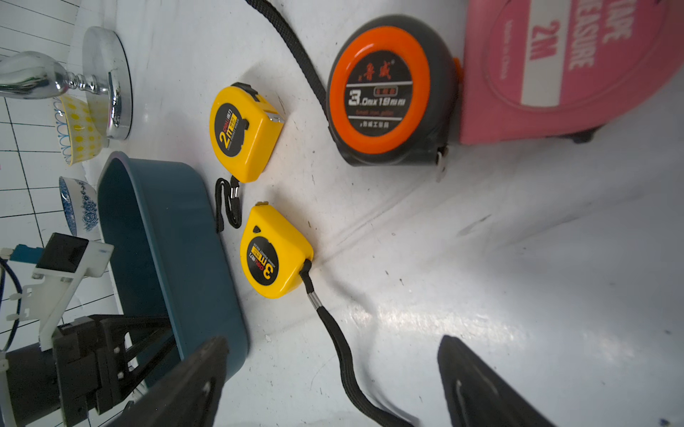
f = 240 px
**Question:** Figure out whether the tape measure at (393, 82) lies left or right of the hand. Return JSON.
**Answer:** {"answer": "right"}

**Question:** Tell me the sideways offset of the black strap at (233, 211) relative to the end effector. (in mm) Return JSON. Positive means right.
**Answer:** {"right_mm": -93}

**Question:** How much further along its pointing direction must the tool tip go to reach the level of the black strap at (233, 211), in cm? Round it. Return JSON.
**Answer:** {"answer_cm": 14}

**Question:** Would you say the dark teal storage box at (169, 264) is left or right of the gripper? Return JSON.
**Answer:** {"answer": "left"}

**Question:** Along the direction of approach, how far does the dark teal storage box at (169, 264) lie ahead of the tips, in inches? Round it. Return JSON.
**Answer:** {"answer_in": 4}

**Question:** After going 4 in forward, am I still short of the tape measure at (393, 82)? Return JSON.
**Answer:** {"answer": false}

